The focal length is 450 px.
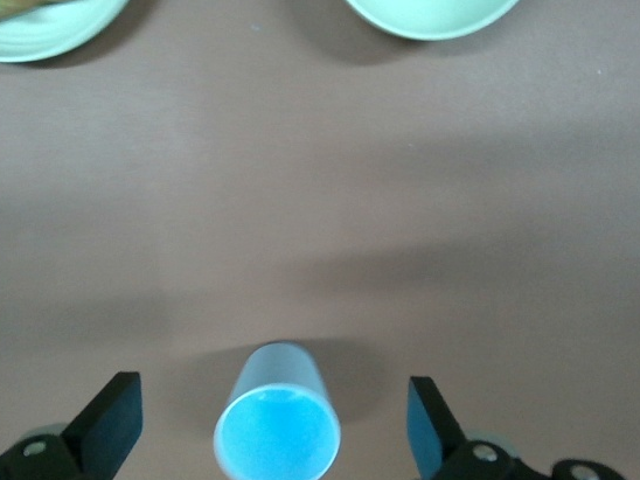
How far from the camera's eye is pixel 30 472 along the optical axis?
95 mm

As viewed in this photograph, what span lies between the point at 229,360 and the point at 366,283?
0.125 m

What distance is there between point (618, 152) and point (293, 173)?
24.3 centimetres

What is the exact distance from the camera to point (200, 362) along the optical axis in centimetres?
35.9

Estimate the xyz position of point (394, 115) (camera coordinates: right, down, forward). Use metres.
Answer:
(0.053, -0.090, 0.325)

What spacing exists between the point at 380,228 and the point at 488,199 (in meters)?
0.085

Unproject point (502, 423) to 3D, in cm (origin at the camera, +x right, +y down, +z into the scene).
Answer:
(15.4, 15.5, 38.9)

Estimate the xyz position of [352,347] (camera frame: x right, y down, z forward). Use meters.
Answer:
(0.025, 0.086, 0.365)

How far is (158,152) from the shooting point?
32.1 centimetres

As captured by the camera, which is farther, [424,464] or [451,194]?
[451,194]

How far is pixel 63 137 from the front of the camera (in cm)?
31.4

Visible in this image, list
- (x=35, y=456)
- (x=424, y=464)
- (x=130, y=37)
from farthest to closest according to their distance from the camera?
(x=130, y=37)
(x=424, y=464)
(x=35, y=456)

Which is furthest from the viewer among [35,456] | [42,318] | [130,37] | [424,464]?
[42,318]

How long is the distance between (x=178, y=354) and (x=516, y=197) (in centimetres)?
28.9

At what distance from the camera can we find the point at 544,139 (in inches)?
13.25

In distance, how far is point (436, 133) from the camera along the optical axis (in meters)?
0.330

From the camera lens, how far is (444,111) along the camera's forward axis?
327mm

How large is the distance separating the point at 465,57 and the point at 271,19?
0.139 meters

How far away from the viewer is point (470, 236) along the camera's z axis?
350mm

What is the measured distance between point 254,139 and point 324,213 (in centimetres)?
7.4

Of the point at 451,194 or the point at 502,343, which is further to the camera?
the point at 502,343

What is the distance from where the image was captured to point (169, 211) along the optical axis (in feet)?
1.085

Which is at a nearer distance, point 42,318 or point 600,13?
point 600,13
